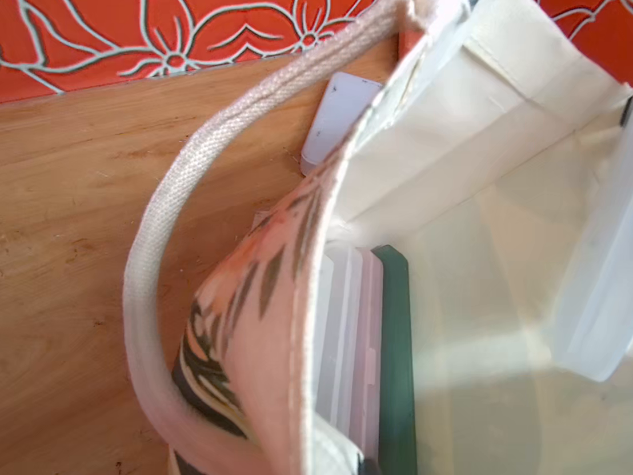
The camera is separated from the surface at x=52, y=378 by 12.2in.
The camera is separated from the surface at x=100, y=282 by 14.4in.
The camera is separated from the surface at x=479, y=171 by 10.9in.
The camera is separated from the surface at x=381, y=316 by 10.5in.
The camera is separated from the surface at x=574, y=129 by 9.2in.
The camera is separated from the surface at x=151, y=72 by 23.0in.
